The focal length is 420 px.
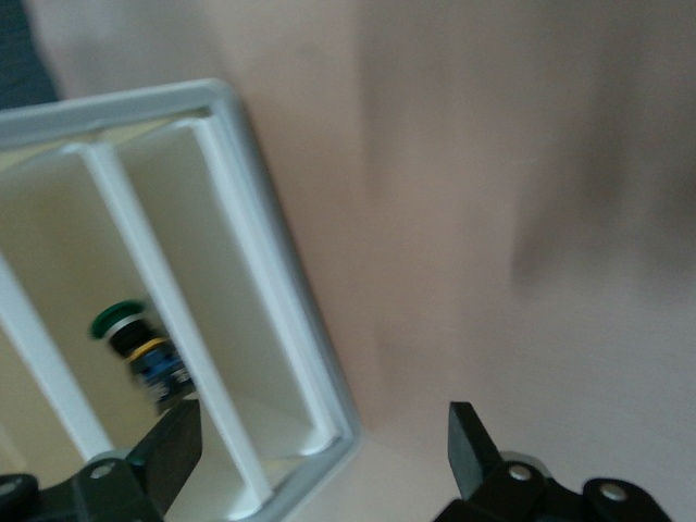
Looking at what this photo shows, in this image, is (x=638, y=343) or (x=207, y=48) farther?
(x=207, y=48)

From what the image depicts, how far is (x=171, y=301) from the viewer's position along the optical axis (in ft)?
0.801

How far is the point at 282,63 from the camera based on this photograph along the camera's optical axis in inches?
9.18

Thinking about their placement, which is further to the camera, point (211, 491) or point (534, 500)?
point (211, 491)

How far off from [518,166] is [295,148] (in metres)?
0.137

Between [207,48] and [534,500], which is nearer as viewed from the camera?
[534,500]

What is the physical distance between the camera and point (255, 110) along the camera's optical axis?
26.6cm

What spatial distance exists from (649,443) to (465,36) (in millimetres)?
179

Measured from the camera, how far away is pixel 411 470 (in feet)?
1.003

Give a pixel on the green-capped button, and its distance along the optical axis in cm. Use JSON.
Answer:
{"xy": [128, 332], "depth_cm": 28.9}

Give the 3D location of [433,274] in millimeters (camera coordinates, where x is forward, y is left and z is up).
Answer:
(218, -42, -5)

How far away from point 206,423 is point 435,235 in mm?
230

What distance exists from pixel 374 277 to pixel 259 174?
10.8 cm

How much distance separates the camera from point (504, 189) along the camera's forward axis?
17.2cm

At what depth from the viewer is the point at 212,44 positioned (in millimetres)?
270

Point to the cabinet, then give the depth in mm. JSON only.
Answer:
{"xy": [295, 360], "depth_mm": 310}

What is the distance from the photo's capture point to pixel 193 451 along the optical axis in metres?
0.143

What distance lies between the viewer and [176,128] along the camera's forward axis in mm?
261

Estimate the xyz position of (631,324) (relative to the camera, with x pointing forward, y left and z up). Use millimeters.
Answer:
(158, -106, -22)
